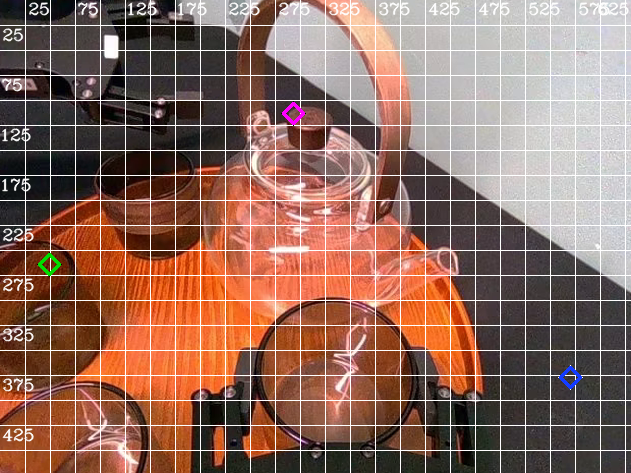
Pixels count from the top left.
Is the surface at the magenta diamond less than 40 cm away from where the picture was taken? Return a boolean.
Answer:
True
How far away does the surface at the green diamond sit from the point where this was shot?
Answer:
The surface at the green diamond sits about 24.4 cm away.
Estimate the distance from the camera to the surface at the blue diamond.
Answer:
The depth is 25.4 cm.
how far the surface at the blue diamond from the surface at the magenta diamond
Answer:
24.3 cm or so.
